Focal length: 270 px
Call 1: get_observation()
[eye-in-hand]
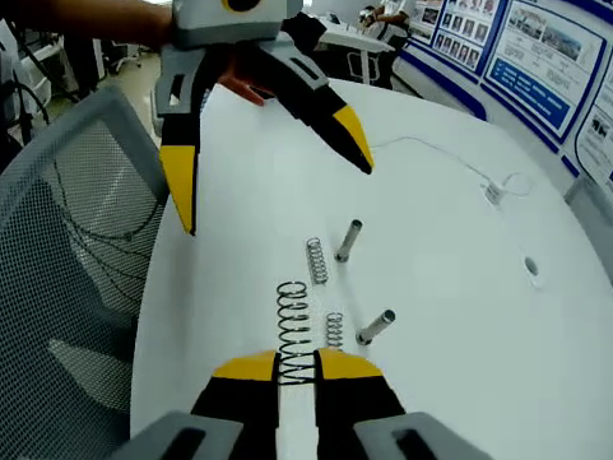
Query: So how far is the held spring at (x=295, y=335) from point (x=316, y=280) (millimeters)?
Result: about 64 mm
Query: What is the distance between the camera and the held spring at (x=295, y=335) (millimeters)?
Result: about 239 mm
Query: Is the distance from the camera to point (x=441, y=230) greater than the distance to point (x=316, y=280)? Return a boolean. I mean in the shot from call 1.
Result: true
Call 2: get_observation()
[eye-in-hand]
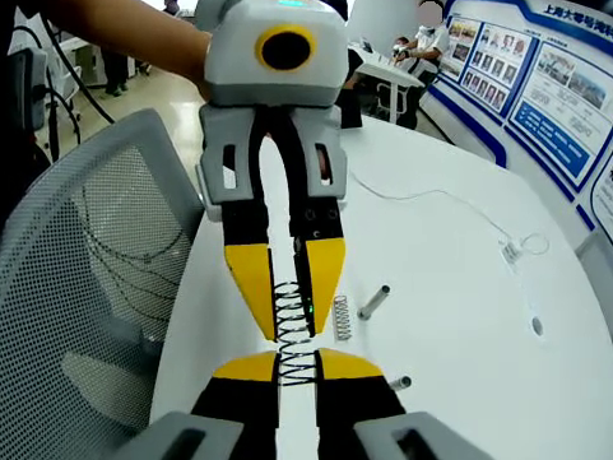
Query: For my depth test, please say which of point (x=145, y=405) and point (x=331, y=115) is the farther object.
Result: point (x=145, y=405)
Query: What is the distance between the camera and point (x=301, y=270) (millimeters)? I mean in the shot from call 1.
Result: about 288 mm
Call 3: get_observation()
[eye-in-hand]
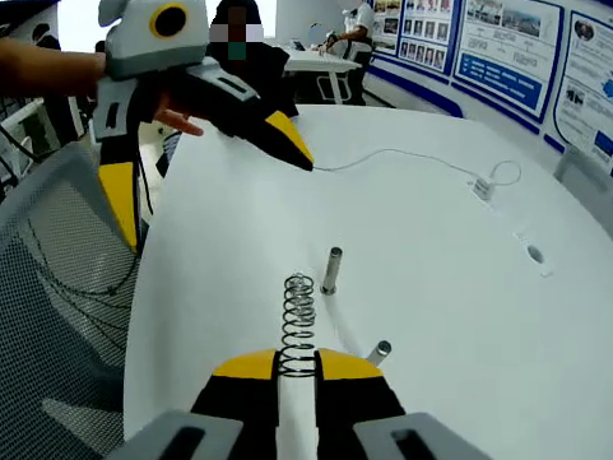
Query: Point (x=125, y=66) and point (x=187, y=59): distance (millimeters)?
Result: about 51 mm
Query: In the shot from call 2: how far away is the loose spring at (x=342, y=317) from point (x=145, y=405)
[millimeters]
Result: about 254 mm
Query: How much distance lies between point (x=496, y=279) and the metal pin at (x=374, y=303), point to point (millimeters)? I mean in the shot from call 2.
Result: about 309 mm
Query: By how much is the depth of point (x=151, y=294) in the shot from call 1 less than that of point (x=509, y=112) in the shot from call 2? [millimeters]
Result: 1856 mm
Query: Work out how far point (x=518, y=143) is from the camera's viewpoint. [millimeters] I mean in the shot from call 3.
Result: about 1713 mm
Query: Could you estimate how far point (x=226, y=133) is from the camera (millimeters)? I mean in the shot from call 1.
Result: about 439 mm
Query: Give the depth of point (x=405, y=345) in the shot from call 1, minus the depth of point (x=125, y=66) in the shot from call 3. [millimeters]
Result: 123 mm
